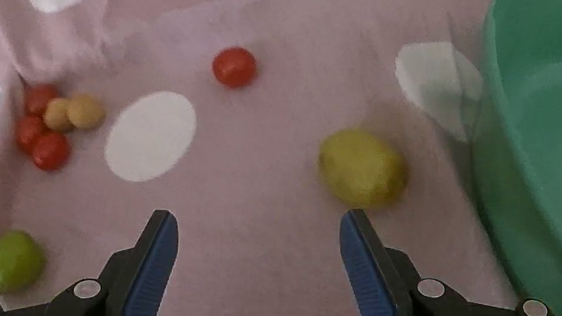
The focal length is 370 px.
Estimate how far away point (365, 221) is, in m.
0.103
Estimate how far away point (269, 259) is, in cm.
17.4
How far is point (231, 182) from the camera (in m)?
0.206
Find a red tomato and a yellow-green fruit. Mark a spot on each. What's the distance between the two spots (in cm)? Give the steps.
Red tomato: at (234, 65), depth ≈ 23.5 cm
Yellow-green fruit: at (362, 169), depth ≈ 15.9 cm
Gap across the image ≈ 8.3 cm
Depth gap = 23.5 − 15.9 = 7.6 cm
Distance = √(gap across the image² + depth gap²) = √(8.3² + 7.6²) = 11.3 cm
